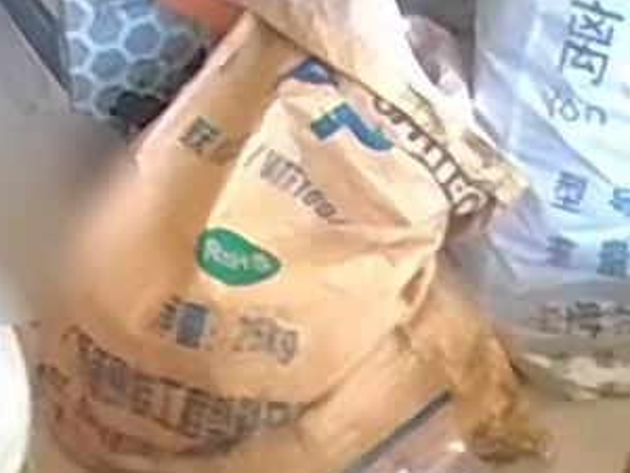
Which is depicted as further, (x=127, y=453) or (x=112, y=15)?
(x=112, y=15)

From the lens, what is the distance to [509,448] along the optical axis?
0.988 meters

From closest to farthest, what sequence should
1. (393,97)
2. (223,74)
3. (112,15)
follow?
(393,97), (223,74), (112,15)

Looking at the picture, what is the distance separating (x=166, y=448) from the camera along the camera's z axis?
94.1 cm

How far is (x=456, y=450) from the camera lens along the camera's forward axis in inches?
38.00

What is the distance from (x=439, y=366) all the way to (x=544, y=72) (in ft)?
0.828

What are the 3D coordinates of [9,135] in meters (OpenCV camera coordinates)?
(-0.328, -0.108, 1.314)

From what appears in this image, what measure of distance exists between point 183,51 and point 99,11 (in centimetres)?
9.5

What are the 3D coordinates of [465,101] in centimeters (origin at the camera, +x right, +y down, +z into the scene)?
(12.6, -11.3, 101.5)

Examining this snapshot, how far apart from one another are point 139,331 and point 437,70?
368mm

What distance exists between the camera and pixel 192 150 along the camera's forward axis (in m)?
0.979

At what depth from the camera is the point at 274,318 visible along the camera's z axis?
910 mm

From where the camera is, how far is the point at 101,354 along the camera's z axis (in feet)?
3.048

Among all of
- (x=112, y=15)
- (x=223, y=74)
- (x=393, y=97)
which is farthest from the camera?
(x=112, y=15)

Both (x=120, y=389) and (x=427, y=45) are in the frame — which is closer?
(x=120, y=389)

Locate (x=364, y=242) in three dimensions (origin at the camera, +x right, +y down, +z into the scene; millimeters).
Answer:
(38, 5, 928)

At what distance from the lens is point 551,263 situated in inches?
40.54

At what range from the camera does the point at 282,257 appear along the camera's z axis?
909 mm

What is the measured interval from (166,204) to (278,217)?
0.086m

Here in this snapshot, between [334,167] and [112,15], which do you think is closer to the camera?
[334,167]

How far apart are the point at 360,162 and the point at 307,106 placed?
0.058 meters

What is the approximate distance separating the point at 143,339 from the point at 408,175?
0.231m

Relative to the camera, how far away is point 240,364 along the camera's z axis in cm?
91.2
